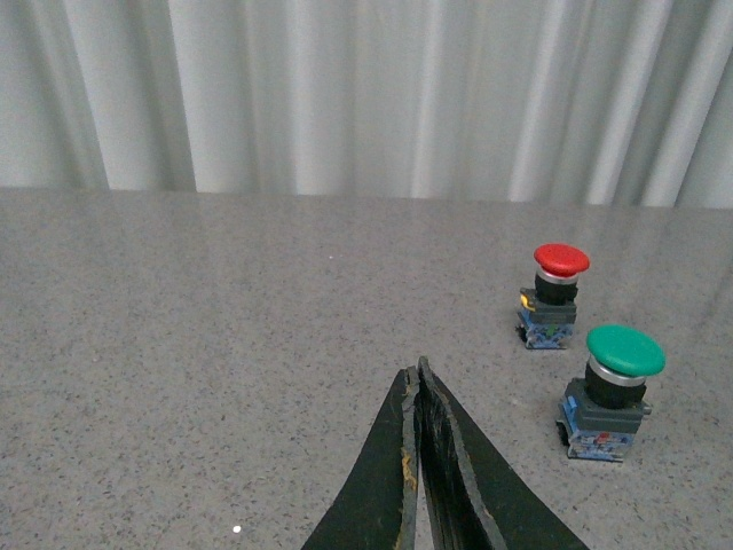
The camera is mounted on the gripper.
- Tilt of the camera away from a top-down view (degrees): 62°
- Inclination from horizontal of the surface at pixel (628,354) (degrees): 8°
